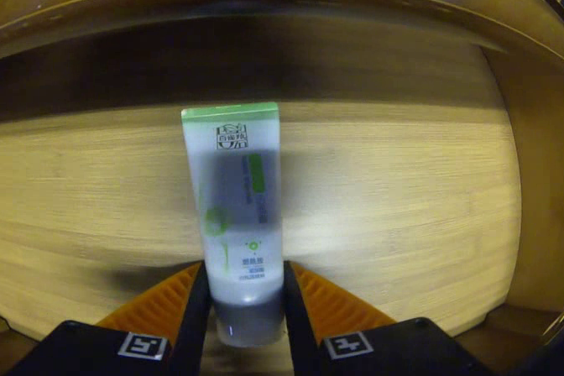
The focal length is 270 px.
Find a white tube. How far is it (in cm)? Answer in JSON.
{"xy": [231, 133], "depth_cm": 10.2}
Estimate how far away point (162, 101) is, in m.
0.154
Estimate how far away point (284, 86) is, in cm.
15.5
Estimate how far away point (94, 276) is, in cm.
14.2
